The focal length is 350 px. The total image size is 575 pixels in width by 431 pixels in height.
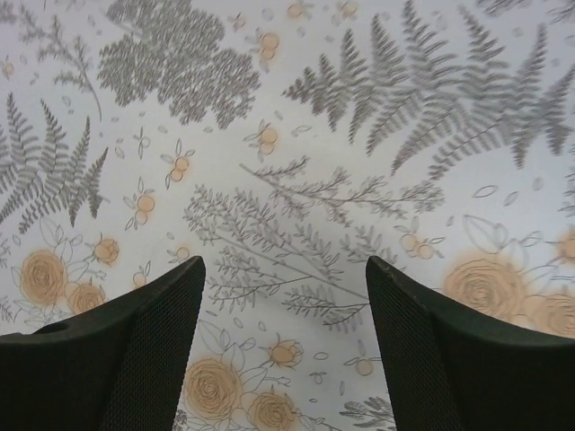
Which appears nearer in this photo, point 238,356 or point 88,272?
point 238,356

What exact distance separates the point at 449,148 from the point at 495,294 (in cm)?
8.4

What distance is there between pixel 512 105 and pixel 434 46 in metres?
0.05

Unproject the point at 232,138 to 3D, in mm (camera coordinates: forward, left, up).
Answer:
(224, 35, 51)

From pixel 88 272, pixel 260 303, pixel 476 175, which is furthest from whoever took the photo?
pixel 88 272

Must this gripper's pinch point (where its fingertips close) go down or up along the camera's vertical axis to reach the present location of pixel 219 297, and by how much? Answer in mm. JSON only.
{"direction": "down", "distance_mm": 30}

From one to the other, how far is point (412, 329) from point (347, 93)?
15.5 cm

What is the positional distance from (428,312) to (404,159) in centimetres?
13.3

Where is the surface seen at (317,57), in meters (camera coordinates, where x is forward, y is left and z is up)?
(0.214, -0.018, 0.098)

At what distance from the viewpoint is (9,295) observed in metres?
0.26

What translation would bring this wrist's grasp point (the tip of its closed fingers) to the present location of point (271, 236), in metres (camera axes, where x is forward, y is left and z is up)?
(0.068, 0.008, 0.009)

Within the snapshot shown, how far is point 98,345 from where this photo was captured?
0.07 metres

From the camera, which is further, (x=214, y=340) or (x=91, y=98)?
(x=91, y=98)

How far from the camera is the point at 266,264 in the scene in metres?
0.22

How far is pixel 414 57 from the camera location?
202 millimetres

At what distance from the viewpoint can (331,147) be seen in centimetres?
21.1

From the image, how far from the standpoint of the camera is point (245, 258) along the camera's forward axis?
220 mm

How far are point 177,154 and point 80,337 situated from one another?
181 millimetres

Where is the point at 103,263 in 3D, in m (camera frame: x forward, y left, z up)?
(0.241, 0.127, -0.030)

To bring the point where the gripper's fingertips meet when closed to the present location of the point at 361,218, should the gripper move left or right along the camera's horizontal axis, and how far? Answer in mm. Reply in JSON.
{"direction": "right", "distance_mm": 44}

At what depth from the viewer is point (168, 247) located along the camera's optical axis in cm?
23.1

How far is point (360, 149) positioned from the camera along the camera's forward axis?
0.21 meters

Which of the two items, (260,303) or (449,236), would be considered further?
(260,303)

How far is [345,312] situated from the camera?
20.7cm

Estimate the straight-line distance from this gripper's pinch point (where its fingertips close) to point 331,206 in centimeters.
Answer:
7.2

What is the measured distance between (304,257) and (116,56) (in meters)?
0.19

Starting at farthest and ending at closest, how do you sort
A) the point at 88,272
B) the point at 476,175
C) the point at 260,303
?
the point at 88,272 → the point at 260,303 → the point at 476,175
